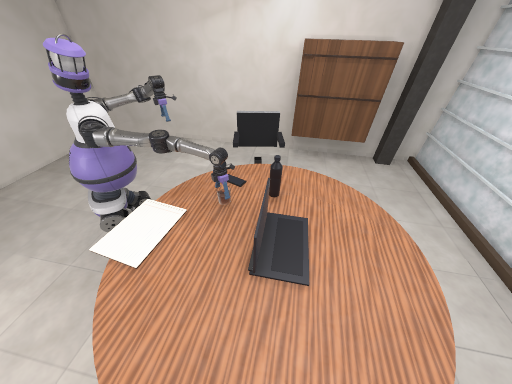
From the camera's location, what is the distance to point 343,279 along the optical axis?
2.618ft

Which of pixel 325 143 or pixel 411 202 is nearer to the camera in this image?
pixel 411 202

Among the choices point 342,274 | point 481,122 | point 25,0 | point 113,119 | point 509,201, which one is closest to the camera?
point 342,274

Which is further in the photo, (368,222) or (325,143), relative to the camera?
(325,143)

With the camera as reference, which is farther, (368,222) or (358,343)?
(368,222)

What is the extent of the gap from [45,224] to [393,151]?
4.21m

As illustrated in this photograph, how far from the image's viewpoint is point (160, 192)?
2.35 meters

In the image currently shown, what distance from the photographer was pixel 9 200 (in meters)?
2.19

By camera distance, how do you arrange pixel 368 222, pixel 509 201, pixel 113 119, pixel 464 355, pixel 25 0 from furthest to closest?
1. pixel 113 119
2. pixel 25 0
3. pixel 509 201
4. pixel 464 355
5. pixel 368 222

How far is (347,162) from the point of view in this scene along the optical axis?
297.8cm

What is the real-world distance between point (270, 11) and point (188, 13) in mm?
1014

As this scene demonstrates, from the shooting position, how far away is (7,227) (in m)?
1.90

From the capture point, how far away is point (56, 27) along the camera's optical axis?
8.725 ft

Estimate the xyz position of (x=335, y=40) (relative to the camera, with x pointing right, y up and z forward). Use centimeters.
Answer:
(84.5, 161.1, 210.1)

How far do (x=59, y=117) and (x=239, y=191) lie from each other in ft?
10.94

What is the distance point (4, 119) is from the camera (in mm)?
2293

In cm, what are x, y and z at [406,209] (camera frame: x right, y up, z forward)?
(168.3, -19.6, 221.0)

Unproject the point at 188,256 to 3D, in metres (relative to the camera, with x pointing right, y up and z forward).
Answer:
(-0.295, -0.282, 0.864)

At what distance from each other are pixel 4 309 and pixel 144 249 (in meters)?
1.44

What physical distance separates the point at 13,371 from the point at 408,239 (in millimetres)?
2257

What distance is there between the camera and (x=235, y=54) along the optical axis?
2.60 m

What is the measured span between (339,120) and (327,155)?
652 millimetres

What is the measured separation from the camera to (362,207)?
44.41 inches
